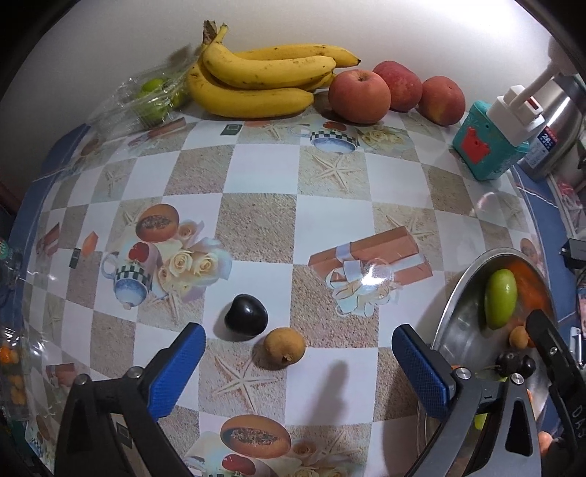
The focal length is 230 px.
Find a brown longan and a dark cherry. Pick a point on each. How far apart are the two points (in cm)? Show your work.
Brown longan: pixel (285, 348), depth ~ 13.0 cm
Dark cherry: pixel (246, 315), depth ~ 13.8 cm
Difference in the image plane ~ 3.1 cm
Depth difference = 13.8 - 13.0 = 0.8 cm
Distance = sqrt(difference in the image plane**2 + depth difference**2) = sqrt(3.1**2 + 0.8**2) = 3.2 cm
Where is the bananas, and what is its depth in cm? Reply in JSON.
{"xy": [264, 77], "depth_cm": 18.2}
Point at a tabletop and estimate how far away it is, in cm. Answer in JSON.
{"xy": [264, 176], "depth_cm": 19.5}
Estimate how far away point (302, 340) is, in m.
0.137
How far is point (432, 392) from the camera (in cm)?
6.3
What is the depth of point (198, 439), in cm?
12.2
